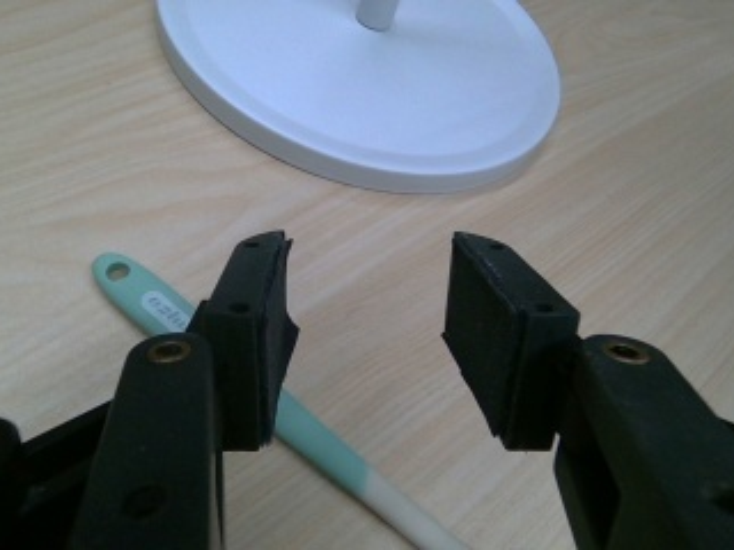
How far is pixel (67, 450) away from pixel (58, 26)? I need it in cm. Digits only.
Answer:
21.4
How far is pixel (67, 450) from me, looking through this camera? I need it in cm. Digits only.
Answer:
6.5
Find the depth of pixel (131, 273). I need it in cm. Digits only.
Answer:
15.3
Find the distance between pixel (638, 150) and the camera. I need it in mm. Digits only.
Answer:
282
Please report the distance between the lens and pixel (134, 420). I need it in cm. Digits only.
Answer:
5.9
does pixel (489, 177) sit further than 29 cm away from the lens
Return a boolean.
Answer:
false
